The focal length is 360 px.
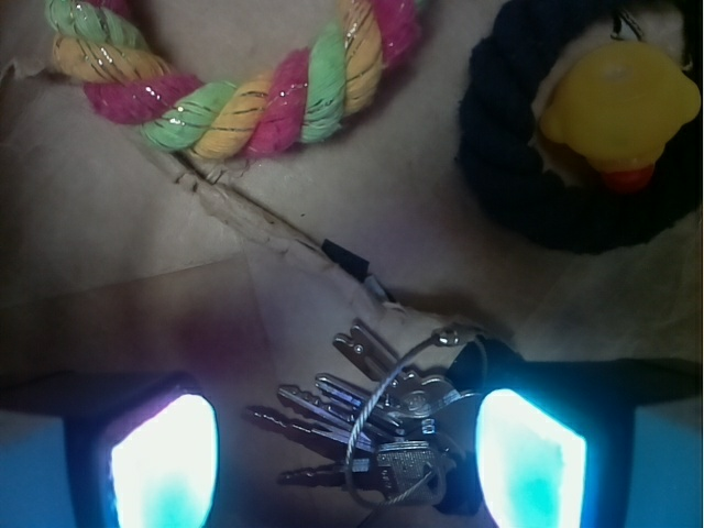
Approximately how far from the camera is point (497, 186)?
0.084 m

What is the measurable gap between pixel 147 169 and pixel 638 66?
0.116 meters

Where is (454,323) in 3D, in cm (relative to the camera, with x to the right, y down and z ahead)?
(3.2, 1.5, 9.8)

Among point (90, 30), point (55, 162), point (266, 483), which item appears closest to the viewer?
point (90, 30)

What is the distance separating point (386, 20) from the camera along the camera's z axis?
6.7 cm

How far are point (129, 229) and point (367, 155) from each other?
0.064 metres

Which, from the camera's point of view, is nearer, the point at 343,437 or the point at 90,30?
the point at 90,30

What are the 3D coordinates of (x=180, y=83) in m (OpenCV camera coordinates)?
(-0.032, -0.039, 0.073)

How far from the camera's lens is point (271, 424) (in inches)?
4.14

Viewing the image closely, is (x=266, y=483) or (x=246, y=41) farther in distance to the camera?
(x=266, y=483)

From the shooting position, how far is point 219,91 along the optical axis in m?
0.074

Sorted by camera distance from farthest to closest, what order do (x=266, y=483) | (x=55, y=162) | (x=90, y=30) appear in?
(x=266, y=483) > (x=55, y=162) > (x=90, y=30)

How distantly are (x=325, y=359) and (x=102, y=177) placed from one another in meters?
0.074

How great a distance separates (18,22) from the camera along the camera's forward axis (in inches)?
3.00

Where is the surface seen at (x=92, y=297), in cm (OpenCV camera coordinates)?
(-6.6, 0.8, 9.5)

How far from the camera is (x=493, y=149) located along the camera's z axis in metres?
0.081

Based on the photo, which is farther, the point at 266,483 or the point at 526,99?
the point at 266,483

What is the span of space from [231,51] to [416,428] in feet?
0.357

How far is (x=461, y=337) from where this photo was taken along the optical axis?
9.6cm

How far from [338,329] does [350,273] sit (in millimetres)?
15

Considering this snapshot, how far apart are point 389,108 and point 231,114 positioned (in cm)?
3.9

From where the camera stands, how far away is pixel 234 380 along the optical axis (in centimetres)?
10.2

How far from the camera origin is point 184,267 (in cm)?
9.4
